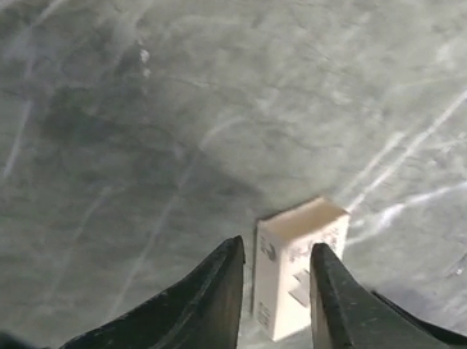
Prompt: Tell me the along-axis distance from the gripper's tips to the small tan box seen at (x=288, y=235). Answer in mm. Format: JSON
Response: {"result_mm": 17}

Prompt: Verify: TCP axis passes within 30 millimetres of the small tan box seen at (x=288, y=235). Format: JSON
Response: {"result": true}

